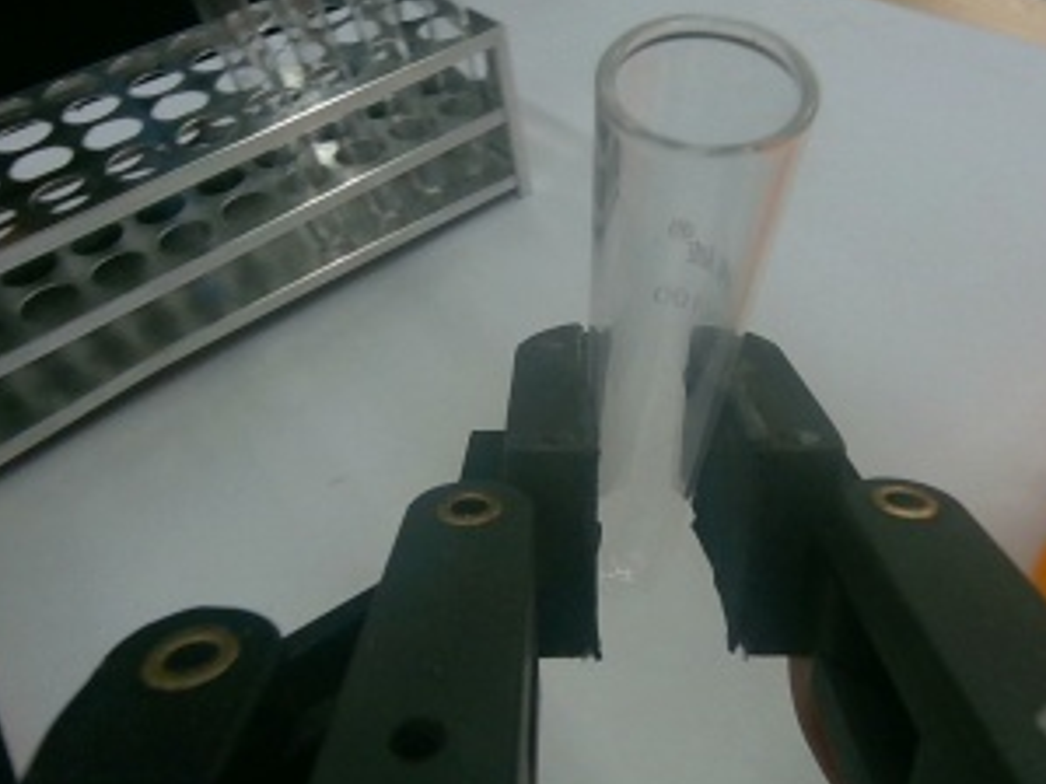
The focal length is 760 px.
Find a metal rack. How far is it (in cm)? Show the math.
Location: (183, 229)
Opposite edges: (86, 72), (227, 333)
Span in the image = √((227 − 86)² + (333 − 72)²) = 297 px
Physical span ≈ 11.2 cm
Depth = focal length × physical span / span in the image = 760 × 11.2 / 297 = 28.7 cm
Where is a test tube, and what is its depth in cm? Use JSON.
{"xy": [708, 92], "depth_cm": 7.1}
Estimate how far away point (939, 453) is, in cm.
22.6
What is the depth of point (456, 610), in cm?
6.0
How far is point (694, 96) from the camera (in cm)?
7.1
